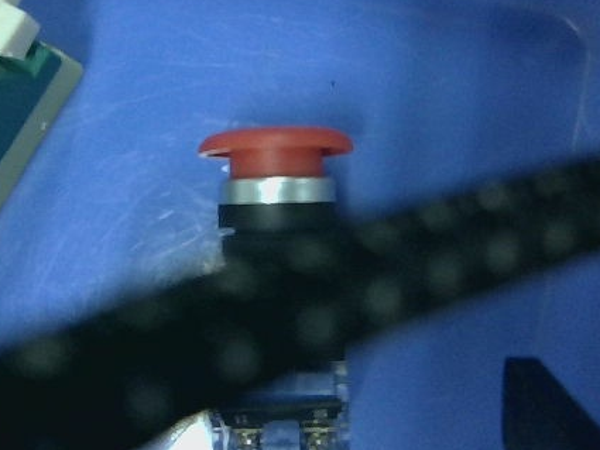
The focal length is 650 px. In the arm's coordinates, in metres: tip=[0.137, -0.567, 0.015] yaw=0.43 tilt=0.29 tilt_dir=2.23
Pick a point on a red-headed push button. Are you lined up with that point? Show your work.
Red-headed push button: pixel (280, 150)
Going straight down, the gripper lands at: (304, 376)
Offset right in the picture ≈ -0.003 m
Offset up in the picture ≈ 0.053 m
Picture right, in the arm's axes = (cos(yaw), sin(yaw)) = (cos(0.43), sin(0.43)) = (0.909, 0.417)
Picture up, in the arm's axes = (-sin(yaw), cos(yaw)) = (-0.417, 0.909)
Move = offset right × picture right + offset up × picture up = -0.003 × (0.909, 0.417) + 0.053 × (-0.417, 0.909) = (-0.025, 0.047) m
Target = tip + move = (0.137, -0.567) + (-0.025, 0.047) = (0.112, -0.520) m
Distance to move = √((-0.025)² + 0.047²) = 0.053 m
Lined up (within 0.02 m)? 0.053 ≥ 0.02, so no
